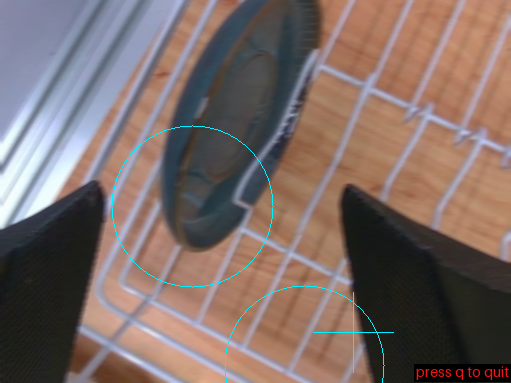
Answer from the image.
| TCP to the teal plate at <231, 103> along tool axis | 6.7 cm |
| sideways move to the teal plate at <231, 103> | 0.4 cm to the right |
